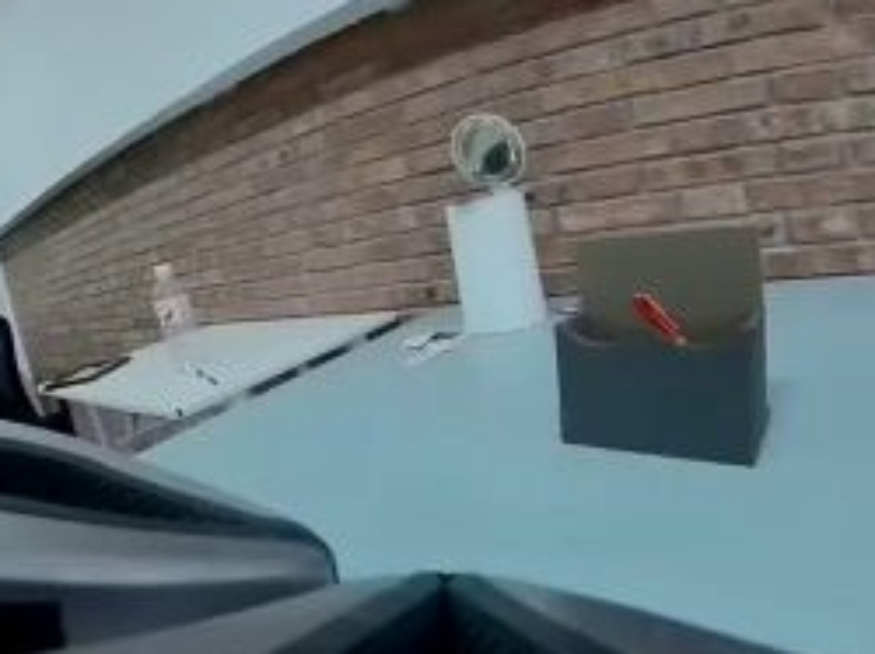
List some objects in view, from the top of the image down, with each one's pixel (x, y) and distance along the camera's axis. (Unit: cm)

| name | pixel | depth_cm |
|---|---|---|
| round mirror | [488, 148] | 87.0 |
| white paper roll | [495, 264] | 80.8 |
| clear plastic bottle | [173, 309] | 98.1 |
| dark gray open box | [624, 386] | 38.7 |

